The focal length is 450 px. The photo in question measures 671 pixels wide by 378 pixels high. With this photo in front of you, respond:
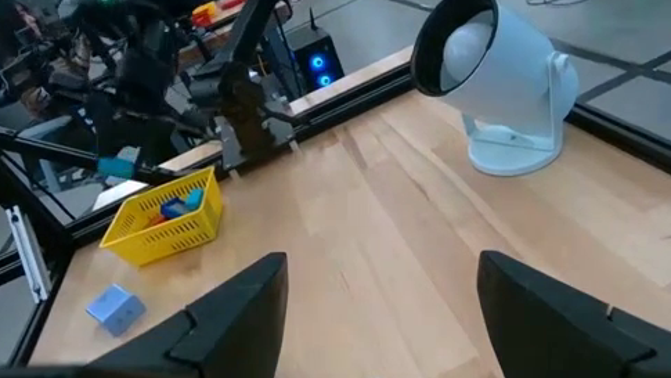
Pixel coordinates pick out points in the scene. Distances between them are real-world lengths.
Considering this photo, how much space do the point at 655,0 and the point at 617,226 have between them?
2.87 meters

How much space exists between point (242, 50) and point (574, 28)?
8.437 ft

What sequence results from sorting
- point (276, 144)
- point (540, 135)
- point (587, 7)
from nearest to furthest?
point (540, 135) → point (276, 144) → point (587, 7)

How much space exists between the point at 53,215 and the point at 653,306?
797 mm

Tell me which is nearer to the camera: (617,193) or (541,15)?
(617,193)

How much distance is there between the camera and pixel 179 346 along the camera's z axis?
62 mm

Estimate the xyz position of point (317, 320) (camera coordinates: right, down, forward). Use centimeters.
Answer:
(-1.7, 12.5, 42.4)

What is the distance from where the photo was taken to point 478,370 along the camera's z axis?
1.069 ft

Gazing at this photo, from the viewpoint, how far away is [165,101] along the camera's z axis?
1.839ft

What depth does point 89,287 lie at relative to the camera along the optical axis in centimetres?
63.0

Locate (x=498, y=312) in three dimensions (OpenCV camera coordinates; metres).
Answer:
(0.034, 0.026, 0.093)

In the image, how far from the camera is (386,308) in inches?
15.91

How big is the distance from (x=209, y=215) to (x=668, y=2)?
9.641ft

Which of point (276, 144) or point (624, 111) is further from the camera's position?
point (624, 111)

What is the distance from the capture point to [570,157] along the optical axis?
18.62 inches

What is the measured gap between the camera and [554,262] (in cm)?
37.6

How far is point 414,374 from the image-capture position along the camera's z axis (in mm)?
342

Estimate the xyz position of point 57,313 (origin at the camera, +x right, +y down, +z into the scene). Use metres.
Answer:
(-0.375, 0.168, 0.607)

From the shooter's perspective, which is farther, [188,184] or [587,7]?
[587,7]

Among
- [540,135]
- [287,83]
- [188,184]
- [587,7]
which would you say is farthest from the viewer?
[587,7]

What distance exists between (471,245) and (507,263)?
346 mm

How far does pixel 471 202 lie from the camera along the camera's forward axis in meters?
0.47

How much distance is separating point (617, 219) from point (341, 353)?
0.886 ft
